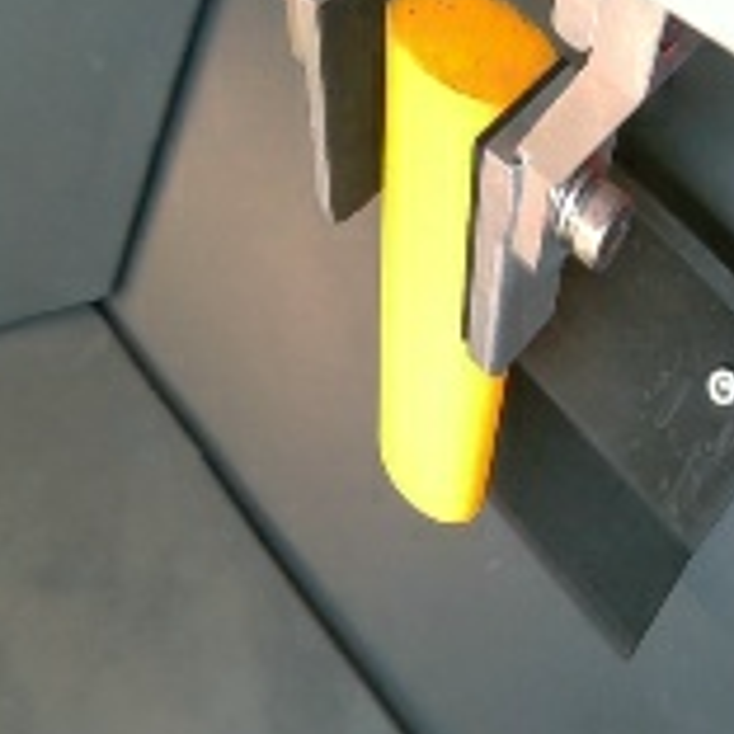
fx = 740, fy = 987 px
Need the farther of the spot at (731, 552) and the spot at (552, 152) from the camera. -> spot at (731, 552)
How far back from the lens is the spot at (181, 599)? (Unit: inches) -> 14.9
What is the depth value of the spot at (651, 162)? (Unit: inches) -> 10.1
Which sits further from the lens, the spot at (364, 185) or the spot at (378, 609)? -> spot at (378, 609)
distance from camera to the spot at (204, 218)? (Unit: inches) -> 15.3
